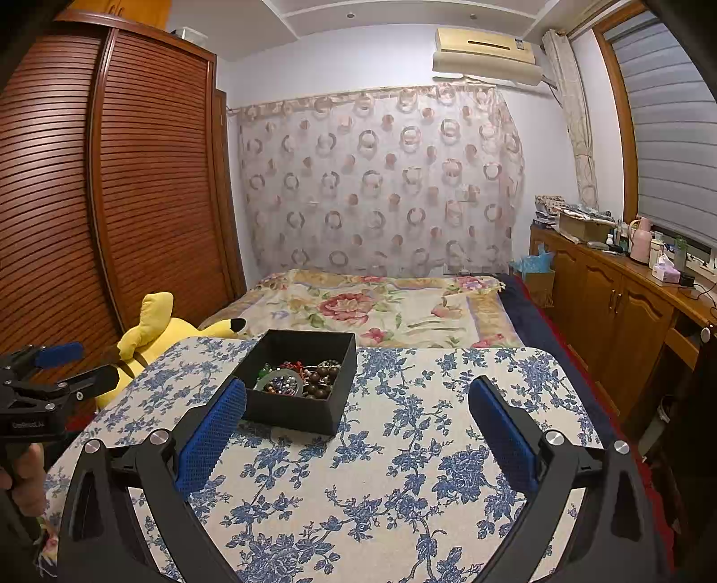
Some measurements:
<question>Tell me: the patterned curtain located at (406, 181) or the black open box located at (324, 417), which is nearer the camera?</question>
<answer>The black open box sits closer.</answer>
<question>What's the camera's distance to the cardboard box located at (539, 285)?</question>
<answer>154.7cm from the camera.</answer>
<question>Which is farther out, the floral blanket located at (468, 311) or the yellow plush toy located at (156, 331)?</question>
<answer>That would be the floral blanket.</answer>
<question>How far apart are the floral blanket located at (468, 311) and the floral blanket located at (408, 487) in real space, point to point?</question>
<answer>I get 99.5cm.</answer>
